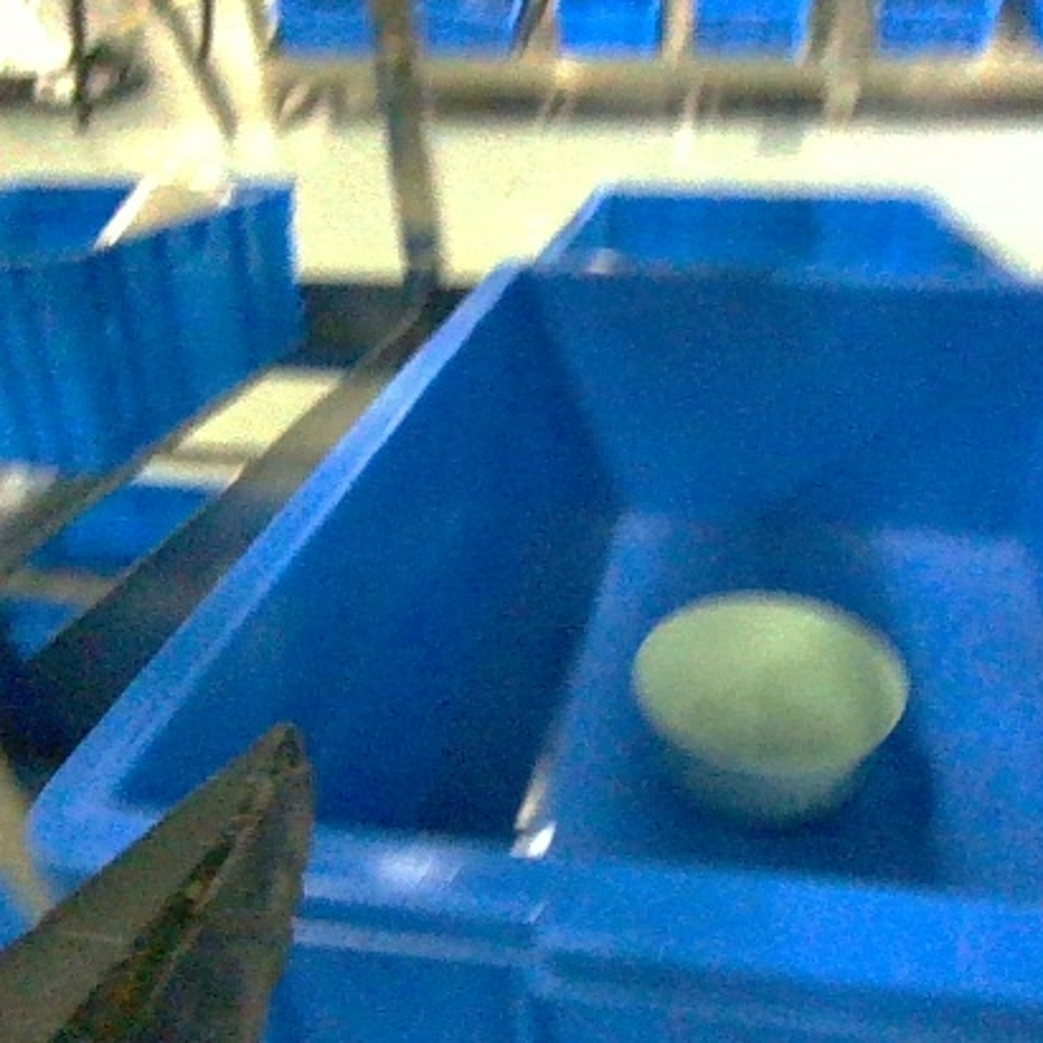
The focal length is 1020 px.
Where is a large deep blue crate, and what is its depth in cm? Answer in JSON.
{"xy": [633, 224], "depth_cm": 98.8}
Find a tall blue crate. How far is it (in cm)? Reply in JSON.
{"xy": [29, 343], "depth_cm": 70.8}
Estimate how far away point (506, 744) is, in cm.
49.8
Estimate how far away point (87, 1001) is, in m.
0.065
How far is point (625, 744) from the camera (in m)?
0.498
